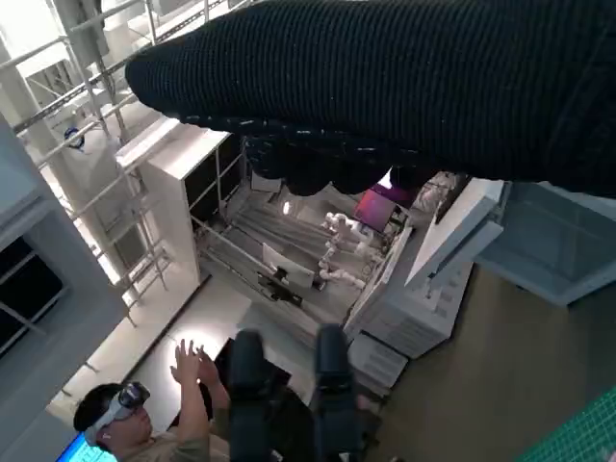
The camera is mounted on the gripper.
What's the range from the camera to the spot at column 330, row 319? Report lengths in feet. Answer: approx. 15.0 feet
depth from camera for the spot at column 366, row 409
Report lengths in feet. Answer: approx. 13.2 feet
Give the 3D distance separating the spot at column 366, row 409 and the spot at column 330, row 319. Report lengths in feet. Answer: approx. 3.4 feet
